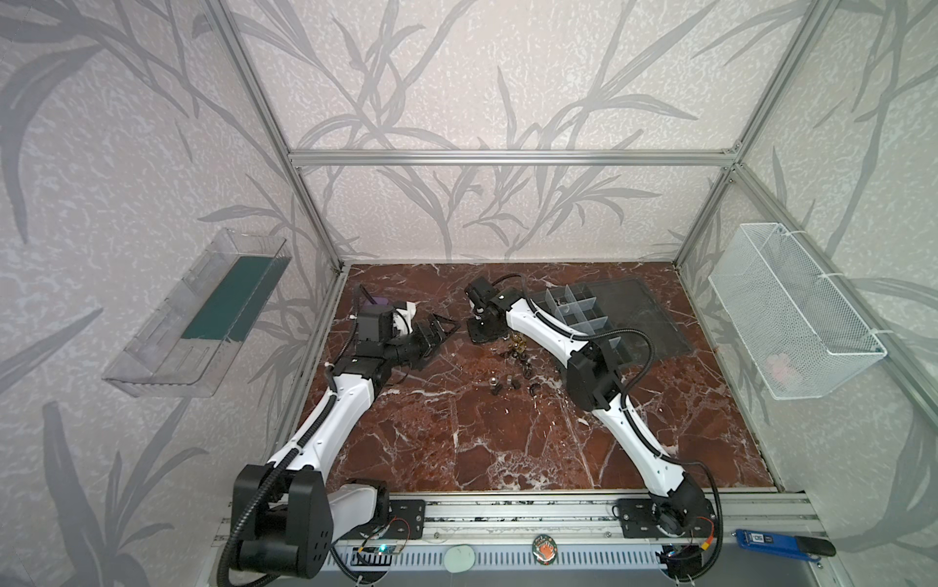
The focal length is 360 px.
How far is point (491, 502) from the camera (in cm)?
78.5
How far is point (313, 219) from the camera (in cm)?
109.8
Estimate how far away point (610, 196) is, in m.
1.101
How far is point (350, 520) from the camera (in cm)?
56.3
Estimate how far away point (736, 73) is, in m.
0.833
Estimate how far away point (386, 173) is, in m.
1.023
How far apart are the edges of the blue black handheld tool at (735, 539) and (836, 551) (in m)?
0.164
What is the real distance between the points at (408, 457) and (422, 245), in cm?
67.8
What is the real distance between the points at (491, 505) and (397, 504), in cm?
20.1
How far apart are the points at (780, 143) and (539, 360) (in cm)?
79.1
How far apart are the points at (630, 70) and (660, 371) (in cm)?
75.4
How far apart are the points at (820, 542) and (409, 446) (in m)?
0.851
